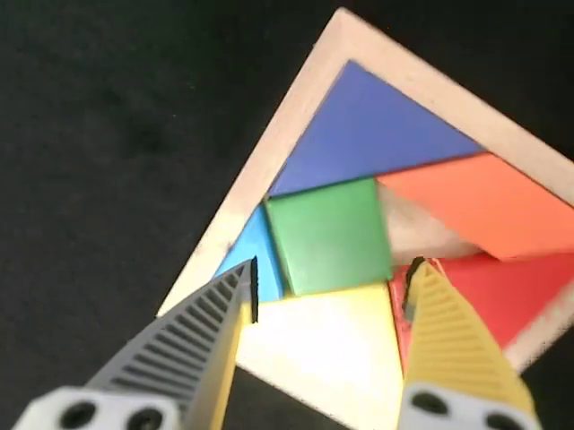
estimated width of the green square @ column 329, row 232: 0.036 m
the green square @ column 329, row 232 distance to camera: 0.133 m
